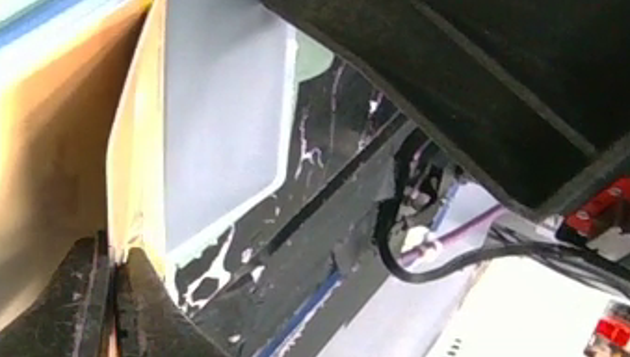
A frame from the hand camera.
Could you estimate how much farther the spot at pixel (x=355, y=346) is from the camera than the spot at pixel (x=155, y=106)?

~35.4 cm

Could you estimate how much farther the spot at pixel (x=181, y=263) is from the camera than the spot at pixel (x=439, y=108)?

~2.9 cm

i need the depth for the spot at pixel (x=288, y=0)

~18.9 cm

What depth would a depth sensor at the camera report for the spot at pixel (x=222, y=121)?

~20.3 cm

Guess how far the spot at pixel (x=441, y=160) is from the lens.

~45.1 cm

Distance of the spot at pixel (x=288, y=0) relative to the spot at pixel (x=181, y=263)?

~7.8 cm

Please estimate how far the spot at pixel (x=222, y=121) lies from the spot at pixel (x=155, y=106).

~3.6 cm

